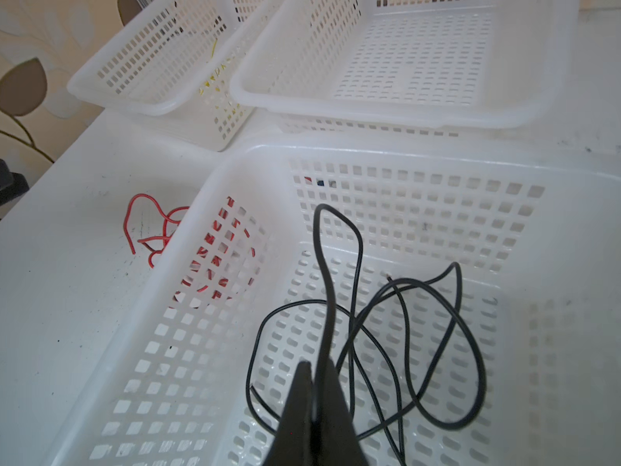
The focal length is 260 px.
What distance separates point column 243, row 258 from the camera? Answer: I'd estimate 8.6 inches.
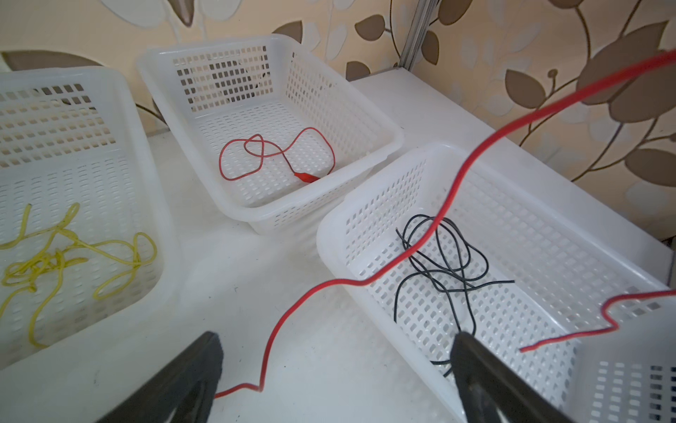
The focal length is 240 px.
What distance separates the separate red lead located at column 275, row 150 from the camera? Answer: I'd estimate 16.5 inches.
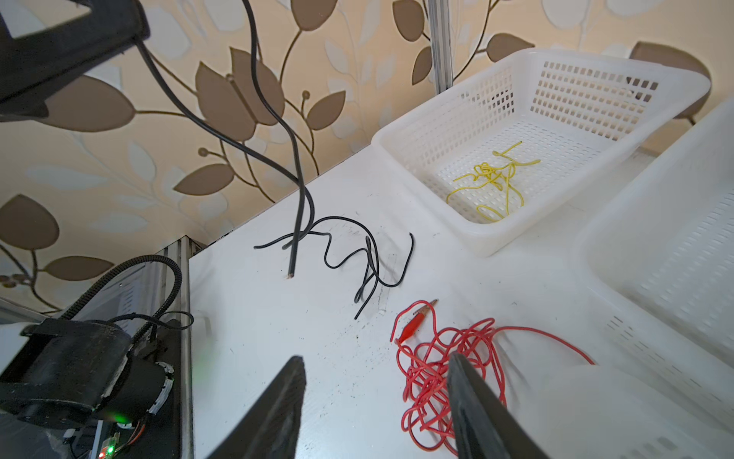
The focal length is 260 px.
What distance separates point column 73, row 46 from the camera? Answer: I'd estimate 4.3 inches.
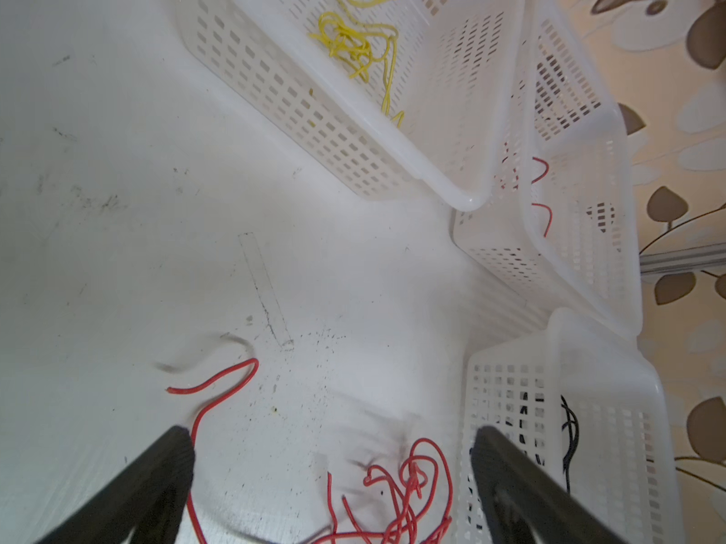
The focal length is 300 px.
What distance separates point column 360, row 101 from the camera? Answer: I'd estimate 6.5 inches.
